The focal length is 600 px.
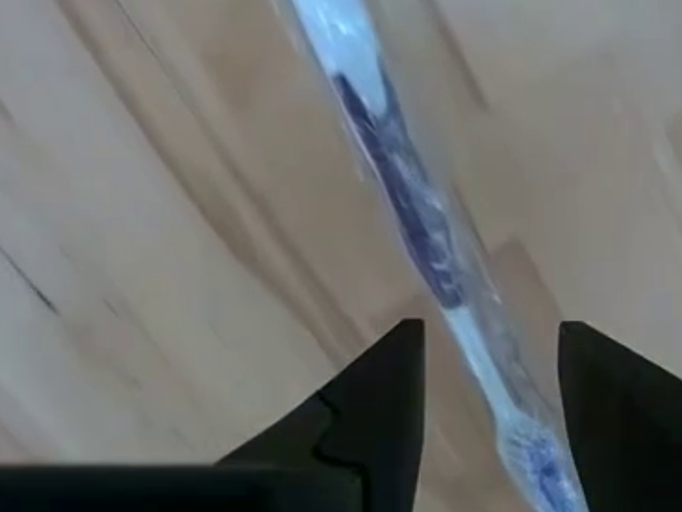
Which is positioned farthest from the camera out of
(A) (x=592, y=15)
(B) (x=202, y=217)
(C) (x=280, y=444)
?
(B) (x=202, y=217)

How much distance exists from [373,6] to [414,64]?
0.015 m

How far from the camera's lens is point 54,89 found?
0.146 meters

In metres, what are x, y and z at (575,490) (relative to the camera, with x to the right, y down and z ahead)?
(0.066, 0.066, 0.163)

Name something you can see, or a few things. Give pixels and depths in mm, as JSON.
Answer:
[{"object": "wrapped toothbrush", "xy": [425, 229], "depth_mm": 147}]

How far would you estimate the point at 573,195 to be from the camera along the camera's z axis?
0.464 ft

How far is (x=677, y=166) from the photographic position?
0.450 ft

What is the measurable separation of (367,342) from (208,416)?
0.152 ft

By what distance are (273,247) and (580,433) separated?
3.45 inches

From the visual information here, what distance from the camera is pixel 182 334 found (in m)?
0.159

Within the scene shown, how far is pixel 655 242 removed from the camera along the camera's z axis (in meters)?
0.143

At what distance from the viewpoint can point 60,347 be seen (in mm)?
163

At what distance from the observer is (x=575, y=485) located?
162 millimetres

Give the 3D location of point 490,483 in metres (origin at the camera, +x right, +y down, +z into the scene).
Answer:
(0.042, 0.063, 0.164)

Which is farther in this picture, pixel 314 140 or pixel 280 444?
pixel 314 140

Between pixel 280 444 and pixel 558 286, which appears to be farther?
pixel 558 286

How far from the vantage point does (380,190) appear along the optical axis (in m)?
0.145

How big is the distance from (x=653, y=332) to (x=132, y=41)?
0.146 m
